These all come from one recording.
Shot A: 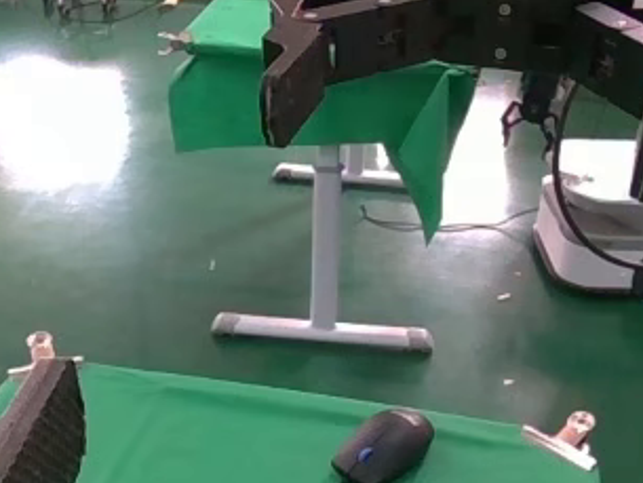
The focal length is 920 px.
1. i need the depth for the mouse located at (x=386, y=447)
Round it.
About 79 centimetres
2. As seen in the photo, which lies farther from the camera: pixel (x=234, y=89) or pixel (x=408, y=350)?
Pixel (x=408, y=350)
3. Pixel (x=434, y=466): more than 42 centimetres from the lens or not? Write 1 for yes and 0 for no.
1
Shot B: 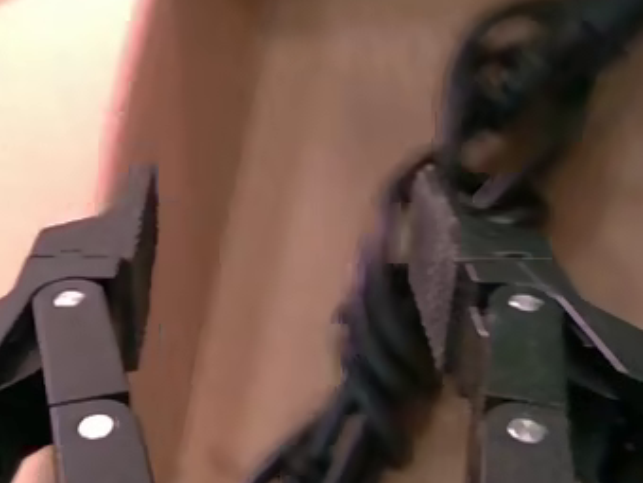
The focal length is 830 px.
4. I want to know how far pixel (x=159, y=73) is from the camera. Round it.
About 25 centimetres
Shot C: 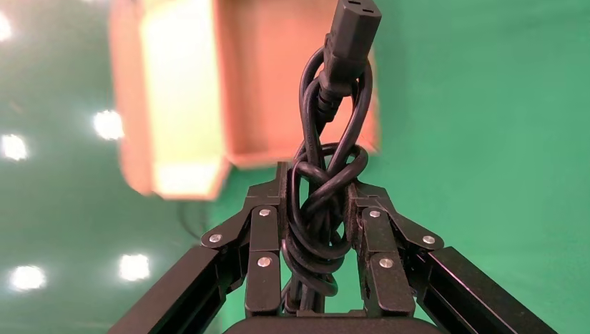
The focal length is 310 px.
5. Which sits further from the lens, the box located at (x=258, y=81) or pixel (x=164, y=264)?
Pixel (x=164, y=264)
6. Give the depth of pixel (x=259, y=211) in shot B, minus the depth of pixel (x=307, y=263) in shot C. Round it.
12 centimetres
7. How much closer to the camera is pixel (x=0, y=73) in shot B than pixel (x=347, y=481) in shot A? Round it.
43 centimetres
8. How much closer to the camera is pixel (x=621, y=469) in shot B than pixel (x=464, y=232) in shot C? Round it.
24 centimetres
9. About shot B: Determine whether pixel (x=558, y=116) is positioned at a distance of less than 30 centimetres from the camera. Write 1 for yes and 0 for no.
1
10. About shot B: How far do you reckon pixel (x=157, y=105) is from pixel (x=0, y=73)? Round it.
About 14 centimetres
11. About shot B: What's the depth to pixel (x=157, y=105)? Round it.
About 25 centimetres
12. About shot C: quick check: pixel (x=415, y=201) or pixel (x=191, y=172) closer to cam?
Pixel (x=415, y=201)
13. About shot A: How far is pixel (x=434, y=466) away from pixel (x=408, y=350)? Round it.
About 151 centimetres
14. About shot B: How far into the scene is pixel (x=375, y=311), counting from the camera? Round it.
About 22 centimetres
